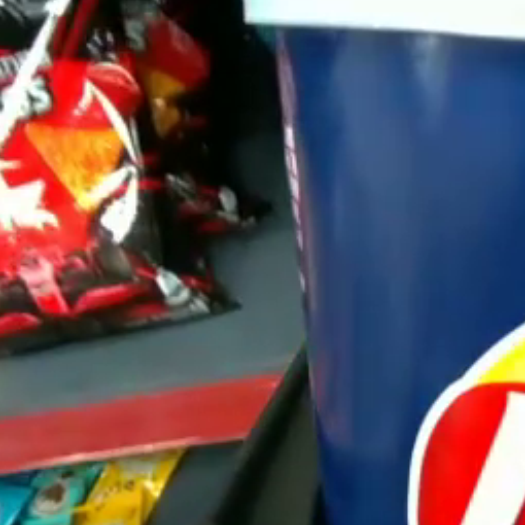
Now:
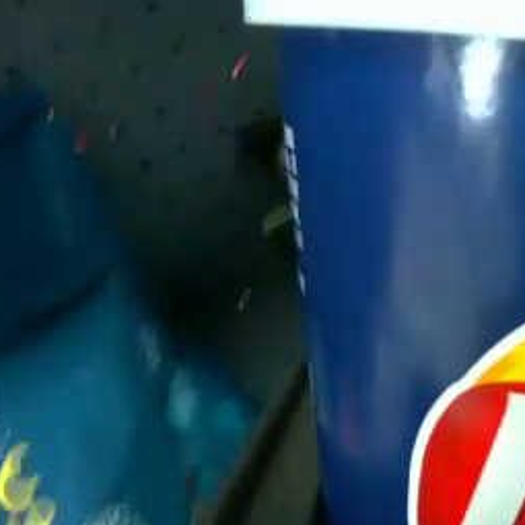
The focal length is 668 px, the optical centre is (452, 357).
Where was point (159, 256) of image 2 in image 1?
out of view
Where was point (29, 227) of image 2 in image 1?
out of view
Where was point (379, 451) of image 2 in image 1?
on the gripper
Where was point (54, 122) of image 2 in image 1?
out of view
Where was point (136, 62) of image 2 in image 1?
out of view
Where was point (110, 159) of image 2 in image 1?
out of view
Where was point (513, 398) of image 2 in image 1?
moved
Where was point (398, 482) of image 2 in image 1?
on the gripper
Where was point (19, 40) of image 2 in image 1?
out of view
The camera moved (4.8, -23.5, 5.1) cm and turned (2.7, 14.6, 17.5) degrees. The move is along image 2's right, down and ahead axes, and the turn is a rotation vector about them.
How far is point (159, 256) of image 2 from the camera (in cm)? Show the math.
In image 1: out of view, so can't triangulate
Depth by eye ≈ 42.0 cm
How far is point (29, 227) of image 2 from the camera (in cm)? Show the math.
In image 1: out of view, so can't triangulate
Depth by eye ≈ 32.8 cm
